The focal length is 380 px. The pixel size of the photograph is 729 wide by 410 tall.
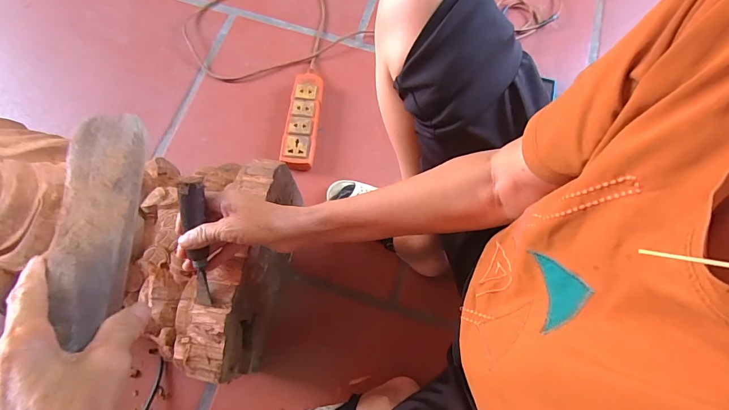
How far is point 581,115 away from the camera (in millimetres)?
270

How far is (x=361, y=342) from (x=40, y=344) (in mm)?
486

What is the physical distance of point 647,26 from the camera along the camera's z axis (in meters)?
0.23

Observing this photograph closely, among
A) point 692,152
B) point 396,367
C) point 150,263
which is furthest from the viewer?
point 396,367

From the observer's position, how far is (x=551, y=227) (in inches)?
11.13

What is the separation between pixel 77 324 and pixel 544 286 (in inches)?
13.41

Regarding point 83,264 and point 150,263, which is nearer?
point 83,264

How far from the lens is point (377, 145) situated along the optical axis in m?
0.76

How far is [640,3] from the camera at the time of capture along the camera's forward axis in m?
0.96

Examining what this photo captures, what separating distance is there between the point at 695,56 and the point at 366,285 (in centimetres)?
54.1

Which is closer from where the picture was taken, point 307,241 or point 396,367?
point 307,241

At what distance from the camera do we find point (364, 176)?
74.1 centimetres

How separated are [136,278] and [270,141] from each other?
37.6 cm

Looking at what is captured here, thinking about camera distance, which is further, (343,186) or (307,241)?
(343,186)

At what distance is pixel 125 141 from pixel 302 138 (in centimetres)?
41.6

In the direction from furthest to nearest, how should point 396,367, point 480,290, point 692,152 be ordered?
1. point 396,367
2. point 480,290
3. point 692,152

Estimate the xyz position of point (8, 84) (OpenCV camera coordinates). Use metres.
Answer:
(-0.717, -0.243, 0.765)

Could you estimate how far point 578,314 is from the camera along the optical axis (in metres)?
0.27

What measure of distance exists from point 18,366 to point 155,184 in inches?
14.91

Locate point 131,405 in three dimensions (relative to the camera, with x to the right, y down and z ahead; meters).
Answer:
(-0.368, 0.316, 0.598)

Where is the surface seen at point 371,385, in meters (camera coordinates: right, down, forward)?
(0.011, 0.295, 0.622)

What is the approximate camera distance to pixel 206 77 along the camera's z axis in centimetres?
79.3

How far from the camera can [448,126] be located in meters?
0.39
